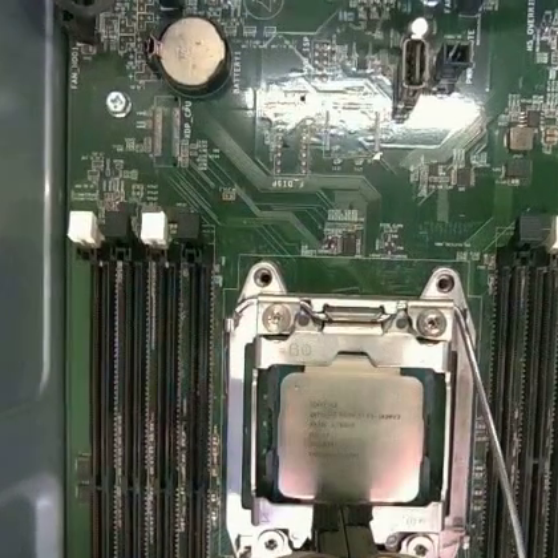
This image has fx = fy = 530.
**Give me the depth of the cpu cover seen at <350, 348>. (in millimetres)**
157 mm

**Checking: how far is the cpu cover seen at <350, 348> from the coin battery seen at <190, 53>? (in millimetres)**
99 mm

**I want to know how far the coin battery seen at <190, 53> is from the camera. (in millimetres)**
155 mm

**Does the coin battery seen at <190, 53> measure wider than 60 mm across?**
No

